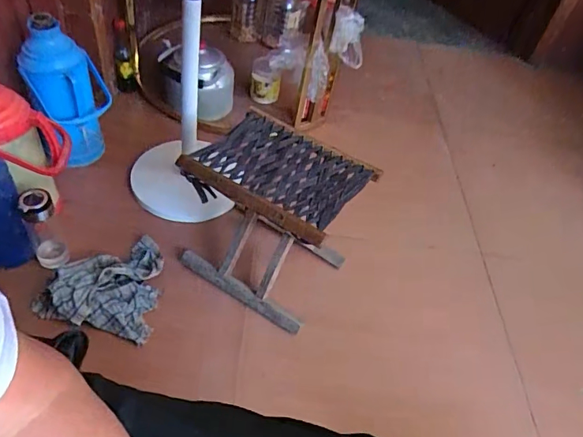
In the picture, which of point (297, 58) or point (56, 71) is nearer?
point (56, 71)

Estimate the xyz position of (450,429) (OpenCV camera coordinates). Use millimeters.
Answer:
(308, 412, 908)

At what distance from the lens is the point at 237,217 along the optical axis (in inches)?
45.21

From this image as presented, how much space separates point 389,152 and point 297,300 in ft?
1.663

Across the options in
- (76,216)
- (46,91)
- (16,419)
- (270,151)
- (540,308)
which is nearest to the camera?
(16,419)

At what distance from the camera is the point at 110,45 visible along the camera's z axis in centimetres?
123.3

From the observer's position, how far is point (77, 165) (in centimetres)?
118.4

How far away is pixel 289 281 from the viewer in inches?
42.41

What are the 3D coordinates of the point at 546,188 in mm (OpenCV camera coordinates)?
(865, -103, 1599)

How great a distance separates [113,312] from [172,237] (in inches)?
10.35

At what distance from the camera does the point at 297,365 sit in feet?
3.129

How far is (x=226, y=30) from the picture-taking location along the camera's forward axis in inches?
67.98

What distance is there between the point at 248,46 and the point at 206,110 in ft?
1.461

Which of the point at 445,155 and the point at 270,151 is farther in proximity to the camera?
the point at 445,155

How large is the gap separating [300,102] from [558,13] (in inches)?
53.98

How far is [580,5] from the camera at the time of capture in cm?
202.4

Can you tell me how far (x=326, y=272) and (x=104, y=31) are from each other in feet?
2.738

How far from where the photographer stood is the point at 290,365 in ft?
3.137

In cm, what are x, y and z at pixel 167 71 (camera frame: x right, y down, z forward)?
(-35.1, -41.6, 127.8)

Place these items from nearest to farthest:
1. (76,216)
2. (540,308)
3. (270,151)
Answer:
(270,151)
(76,216)
(540,308)

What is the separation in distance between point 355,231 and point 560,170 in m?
0.909

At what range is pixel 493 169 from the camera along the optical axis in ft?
5.303

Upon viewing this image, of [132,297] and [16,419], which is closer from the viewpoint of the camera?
[16,419]
